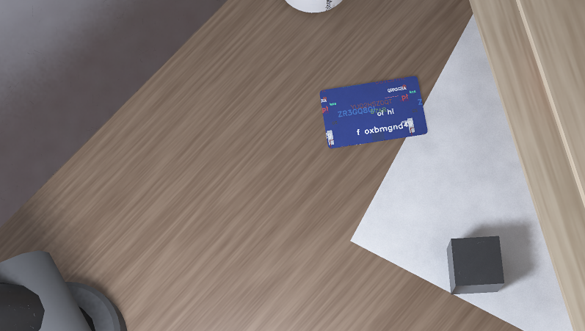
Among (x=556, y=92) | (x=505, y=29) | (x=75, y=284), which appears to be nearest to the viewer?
(x=556, y=92)

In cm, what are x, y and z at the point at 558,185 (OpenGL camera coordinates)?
(21.8, -1.6, -81.7)

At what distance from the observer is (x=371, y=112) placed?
0.854 metres

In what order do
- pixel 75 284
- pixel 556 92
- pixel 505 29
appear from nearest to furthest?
pixel 556 92 < pixel 75 284 < pixel 505 29

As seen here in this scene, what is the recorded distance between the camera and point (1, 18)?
111.1cm

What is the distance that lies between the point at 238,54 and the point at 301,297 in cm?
22.4

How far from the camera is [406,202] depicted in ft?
2.721

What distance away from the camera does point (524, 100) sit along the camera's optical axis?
2.758 ft

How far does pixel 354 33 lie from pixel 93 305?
0.325 meters

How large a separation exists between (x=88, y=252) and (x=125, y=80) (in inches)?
26.06

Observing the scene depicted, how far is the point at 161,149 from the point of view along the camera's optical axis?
0.857 m

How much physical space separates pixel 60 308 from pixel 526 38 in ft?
1.486

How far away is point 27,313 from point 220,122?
0.898ft

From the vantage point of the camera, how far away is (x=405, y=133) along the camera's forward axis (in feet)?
2.777

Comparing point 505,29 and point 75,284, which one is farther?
point 505,29

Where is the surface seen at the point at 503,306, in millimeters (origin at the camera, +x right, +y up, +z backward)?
(169, -113, -799)

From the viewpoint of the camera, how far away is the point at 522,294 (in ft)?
2.628

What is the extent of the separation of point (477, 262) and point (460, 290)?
0.096ft

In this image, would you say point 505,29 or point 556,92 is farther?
point 505,29

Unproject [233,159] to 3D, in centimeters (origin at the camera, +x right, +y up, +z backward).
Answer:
(-5.1, 0.5, -85.0)

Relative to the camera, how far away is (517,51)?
854mm

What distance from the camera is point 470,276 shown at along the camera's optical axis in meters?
0.770
